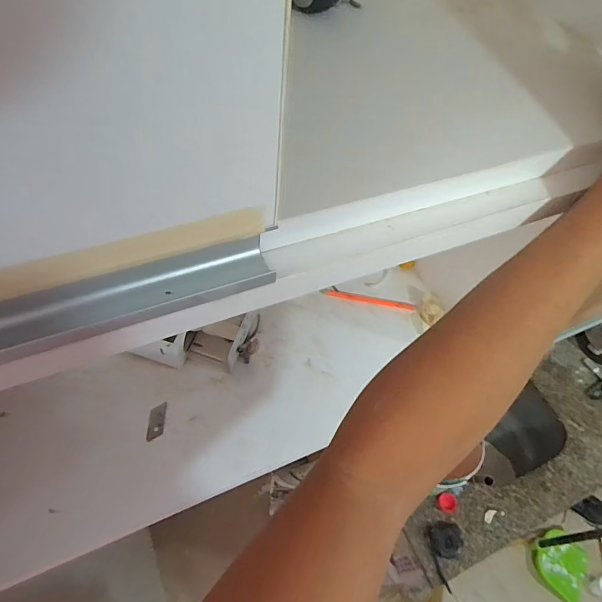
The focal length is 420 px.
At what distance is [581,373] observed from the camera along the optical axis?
54.84 inches

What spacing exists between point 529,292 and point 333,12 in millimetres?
263

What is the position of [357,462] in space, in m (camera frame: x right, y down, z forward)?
(0.036, 0.104, 0.270)

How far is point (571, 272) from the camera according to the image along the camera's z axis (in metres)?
0.239

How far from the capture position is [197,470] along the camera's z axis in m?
0.479

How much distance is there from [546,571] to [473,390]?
215.9cm

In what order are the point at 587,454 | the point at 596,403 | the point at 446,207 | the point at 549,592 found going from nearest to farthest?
1. the point at 446,207
2. the point at 587,454
3. the point at 596,403
4. the point at 549,592

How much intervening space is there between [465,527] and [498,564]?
43.76 inches

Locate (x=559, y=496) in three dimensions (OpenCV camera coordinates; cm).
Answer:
(68.8, 52.1, 112.0)

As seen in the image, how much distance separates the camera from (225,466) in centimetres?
48.2

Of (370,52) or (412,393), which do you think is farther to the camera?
(370,52)

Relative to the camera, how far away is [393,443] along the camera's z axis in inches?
10.44

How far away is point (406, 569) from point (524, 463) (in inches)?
20.61

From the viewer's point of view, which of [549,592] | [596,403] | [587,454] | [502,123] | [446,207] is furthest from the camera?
[549,592]

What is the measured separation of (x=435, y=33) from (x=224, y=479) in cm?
47.8

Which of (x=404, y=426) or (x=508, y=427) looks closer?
(x=404, y=426)

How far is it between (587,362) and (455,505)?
0.730 m

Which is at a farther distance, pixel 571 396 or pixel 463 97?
pixel 571 396

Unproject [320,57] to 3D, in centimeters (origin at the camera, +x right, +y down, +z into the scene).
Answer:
(1.3, -16.7, 28.9)

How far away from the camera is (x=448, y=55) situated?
0.312 m

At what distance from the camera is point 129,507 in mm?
454

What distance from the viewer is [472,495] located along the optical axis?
109.1cm

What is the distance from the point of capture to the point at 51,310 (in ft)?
0.571
